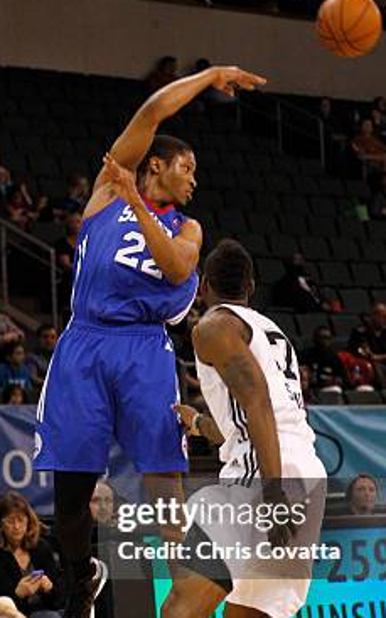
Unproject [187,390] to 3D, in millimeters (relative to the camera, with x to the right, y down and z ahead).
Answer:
(-42, 679, 15355)

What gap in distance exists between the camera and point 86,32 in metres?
25.4

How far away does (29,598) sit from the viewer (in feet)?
34.8

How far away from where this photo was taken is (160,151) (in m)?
6.92

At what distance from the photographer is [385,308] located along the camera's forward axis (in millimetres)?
18720

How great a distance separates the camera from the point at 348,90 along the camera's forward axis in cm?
2788

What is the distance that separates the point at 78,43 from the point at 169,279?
18.9m

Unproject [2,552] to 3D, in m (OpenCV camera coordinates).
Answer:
(-1.10, 1.41, 10.66)

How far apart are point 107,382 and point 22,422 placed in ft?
20.6

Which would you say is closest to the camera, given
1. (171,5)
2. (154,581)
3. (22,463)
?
(154,581)

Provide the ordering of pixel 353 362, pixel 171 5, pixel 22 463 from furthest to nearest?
pixel 171 5, pixel 353 362, pixel 22 463

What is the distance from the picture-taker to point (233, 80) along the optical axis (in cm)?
673

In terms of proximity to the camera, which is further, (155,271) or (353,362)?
(353,362)

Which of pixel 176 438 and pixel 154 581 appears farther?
pixel 154 581

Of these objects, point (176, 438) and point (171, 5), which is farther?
point (171, 5)

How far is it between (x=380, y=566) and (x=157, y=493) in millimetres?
4941

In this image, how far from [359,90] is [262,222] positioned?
685 centimetres

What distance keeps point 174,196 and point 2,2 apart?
18268mm

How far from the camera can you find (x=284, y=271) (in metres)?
20.3

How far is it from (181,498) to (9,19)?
18.3 m

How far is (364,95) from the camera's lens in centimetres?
2808

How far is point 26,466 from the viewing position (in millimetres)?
13049

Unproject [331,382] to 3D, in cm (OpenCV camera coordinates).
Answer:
(129, 68, 1725)
